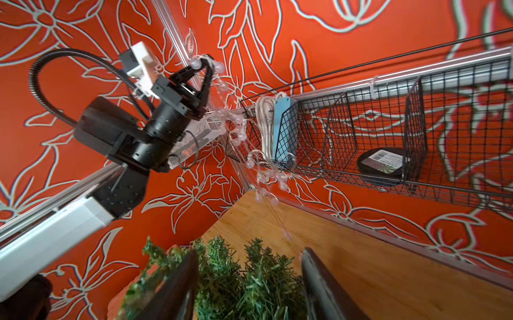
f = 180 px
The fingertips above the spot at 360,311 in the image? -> yes
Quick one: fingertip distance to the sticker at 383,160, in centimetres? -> roughly 31.9 centimeters
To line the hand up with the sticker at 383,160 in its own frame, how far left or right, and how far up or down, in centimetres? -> 22.8 centimeters to the right, then 5.8 centimeters down
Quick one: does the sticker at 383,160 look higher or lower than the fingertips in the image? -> higher
